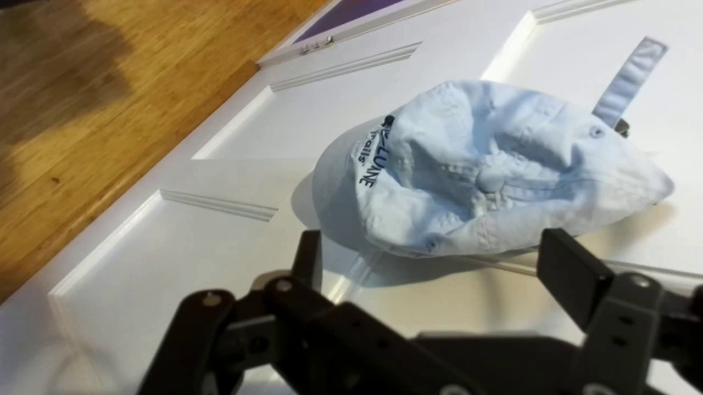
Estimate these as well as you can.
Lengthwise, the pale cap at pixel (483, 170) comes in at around 19 centimetres.
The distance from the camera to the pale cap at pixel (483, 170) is 26 centimetres.
